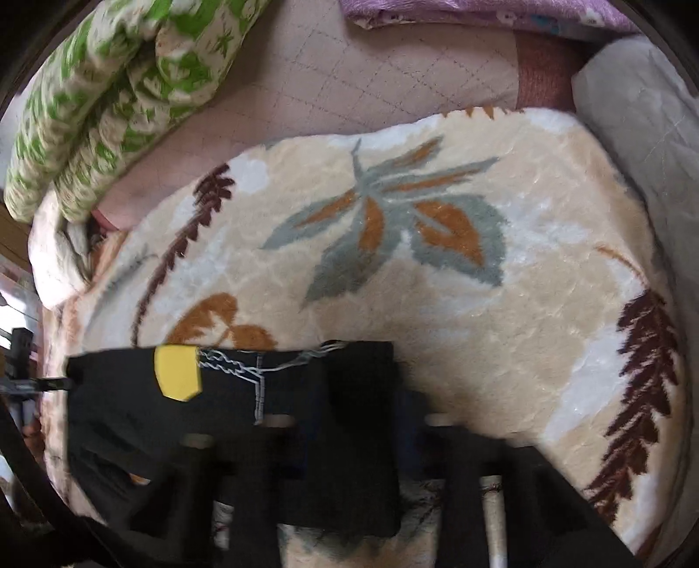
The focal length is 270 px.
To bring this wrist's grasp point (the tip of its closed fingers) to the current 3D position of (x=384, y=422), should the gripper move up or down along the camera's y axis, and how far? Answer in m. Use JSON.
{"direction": "down", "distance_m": 0.019}

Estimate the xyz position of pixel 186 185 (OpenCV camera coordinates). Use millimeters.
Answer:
(-211, -143, 263)

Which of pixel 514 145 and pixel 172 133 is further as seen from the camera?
pixel 172 133

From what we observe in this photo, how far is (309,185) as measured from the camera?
0.642 feet

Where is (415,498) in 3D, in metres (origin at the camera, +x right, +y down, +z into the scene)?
(0.028, 0.094, 0.100)

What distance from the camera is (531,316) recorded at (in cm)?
11.4

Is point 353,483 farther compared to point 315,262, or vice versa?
point 315,262

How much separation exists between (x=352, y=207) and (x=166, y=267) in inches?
8.01

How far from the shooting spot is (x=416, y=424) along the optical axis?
0.081 meters

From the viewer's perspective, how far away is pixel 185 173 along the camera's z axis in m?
0.251

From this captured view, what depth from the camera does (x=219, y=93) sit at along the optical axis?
0.551 feet

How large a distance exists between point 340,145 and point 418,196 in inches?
3.54

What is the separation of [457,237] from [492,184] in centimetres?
5.2

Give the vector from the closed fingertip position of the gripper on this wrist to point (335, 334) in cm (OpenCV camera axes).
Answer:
(-1.2, -1.8, 1.5)

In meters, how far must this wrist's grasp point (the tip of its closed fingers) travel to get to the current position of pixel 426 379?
0.033

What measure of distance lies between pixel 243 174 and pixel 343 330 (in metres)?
0.195

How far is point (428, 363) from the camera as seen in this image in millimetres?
123

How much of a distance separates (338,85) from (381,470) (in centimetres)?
26.9

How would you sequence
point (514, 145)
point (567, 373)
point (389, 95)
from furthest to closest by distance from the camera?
point (389, 95), point (514, 145), point (567, 373)

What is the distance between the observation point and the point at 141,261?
0.854 feet

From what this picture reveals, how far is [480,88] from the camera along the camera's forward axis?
0.517 ft

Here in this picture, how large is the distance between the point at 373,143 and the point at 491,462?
0.222 meters

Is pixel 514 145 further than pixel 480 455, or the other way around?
pixel 514 145

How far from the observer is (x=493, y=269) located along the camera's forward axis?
0.129m

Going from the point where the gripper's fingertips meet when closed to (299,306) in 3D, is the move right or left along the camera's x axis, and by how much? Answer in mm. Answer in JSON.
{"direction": "left", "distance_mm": 35}

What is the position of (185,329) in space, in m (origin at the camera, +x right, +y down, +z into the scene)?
(-0.139, 0.024, 0.186)

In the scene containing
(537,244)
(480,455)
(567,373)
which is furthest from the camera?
(537,244)
